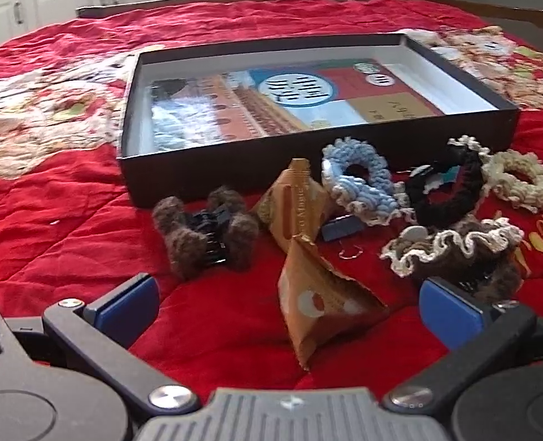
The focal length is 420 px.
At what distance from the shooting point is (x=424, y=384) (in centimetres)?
6.7

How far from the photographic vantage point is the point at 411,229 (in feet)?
0.749

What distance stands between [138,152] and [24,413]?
277 millimetres

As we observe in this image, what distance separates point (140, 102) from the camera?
370mm

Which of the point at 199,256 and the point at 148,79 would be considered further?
the point at 148,79

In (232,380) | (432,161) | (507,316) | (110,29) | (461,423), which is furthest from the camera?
(110,29)

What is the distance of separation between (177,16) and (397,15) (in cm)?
39.8

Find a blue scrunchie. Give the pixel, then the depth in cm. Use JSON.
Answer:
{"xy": [356, 181], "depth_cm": 23.4}

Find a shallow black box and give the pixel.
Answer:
[320,165]

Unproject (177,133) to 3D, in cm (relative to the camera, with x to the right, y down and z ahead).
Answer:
(-7.9, -7.1, 33.4)

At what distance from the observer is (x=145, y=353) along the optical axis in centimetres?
19.1

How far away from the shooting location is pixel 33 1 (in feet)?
4.942

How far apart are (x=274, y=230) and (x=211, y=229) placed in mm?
37

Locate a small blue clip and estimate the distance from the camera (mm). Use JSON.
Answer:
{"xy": [343, 226], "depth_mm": 243}

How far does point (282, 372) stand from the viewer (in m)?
0.184

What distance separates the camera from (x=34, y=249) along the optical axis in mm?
243

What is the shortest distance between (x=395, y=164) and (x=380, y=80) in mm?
165

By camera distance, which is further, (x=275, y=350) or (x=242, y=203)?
(x=242, y=203)

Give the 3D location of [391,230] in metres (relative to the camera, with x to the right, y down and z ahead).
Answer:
(0.074, 0.007, 0.249)

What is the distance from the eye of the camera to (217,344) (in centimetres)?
19.5
